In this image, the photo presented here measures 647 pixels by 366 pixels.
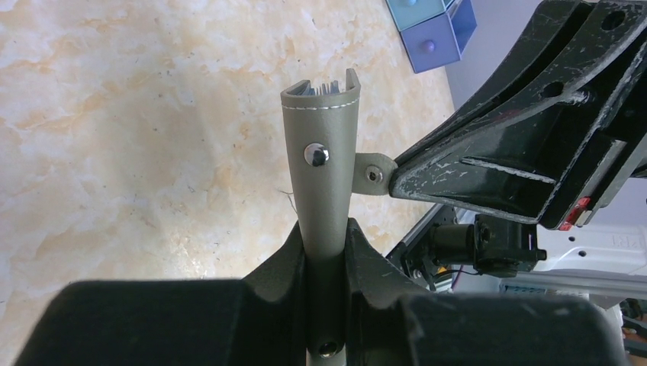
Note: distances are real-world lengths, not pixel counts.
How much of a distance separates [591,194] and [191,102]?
0.859 ft

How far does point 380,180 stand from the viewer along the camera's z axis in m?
0.16

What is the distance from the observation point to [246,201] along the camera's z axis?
0.28 metres

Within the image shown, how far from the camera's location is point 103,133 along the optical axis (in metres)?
0.21

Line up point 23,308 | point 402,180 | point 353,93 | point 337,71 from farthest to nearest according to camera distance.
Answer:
point 337,71 > point 23,308 > point 402,180 > point 353,93

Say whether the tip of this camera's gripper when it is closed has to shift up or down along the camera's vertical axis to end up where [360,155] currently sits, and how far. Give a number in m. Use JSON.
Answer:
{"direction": "up", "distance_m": 0.032}

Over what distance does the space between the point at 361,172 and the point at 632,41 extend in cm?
11.9

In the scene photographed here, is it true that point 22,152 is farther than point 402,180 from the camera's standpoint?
Yes

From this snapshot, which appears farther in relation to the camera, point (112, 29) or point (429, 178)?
point (112, 29)

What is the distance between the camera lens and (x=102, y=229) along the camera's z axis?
8.02 inches

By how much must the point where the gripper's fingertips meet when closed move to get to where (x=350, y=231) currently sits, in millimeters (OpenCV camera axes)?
(8, -1, -27)

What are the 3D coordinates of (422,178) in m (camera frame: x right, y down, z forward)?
(0.043, -0.002, 0.153)

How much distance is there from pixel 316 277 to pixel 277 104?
0.812 ft

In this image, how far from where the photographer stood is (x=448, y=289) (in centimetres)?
55.8

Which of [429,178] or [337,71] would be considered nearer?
[429,178]

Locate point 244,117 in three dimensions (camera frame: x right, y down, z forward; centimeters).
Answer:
(-7.4, -5.8, 29.1)

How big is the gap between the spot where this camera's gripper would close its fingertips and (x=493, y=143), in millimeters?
86

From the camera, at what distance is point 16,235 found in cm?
17.4

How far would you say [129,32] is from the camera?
0.740ft

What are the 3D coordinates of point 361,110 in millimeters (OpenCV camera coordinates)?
(42, -94, 427)

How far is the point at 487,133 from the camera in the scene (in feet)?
0.48

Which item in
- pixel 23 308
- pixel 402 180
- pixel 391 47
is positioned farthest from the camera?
pixel 391 47

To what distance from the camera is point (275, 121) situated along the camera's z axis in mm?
318

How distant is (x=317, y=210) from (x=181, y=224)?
0.592 ft

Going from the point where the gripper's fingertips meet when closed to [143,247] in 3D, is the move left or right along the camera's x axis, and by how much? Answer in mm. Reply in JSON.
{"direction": "left", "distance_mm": 125}

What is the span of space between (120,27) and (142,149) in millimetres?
83

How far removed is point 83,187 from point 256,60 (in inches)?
7.06
